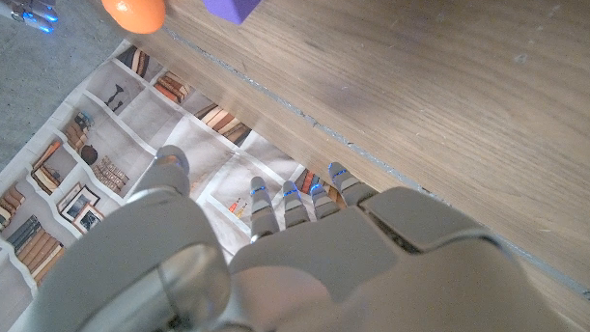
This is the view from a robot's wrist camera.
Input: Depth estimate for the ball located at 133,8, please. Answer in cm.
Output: About 28.6 cm from the camera.
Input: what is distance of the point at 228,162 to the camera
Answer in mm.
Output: About 615 mm.
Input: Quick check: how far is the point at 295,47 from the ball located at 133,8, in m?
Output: ~0.238 m
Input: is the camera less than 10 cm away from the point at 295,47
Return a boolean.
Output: False
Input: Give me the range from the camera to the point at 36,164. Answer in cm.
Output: About 69.9 cm from the camera.
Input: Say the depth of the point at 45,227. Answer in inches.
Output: Depth: 24.5 in.
